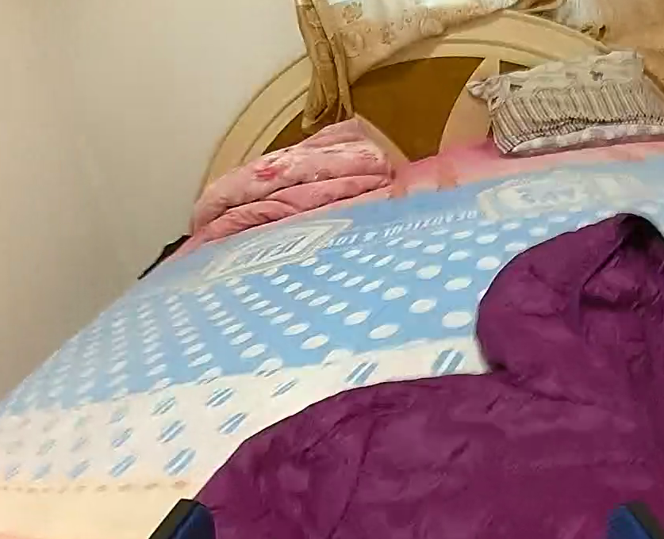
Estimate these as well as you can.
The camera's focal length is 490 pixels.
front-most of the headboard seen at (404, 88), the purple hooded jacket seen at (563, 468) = purple hooded jacket
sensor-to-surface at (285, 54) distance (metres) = 1.70
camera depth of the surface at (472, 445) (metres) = 0.27
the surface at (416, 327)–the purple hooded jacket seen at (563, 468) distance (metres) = 0.26
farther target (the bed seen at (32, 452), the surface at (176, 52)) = surface at (176, 52)
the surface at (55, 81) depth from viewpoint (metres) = 1.91
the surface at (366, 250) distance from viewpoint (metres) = 0.80
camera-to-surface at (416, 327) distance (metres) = 0.49
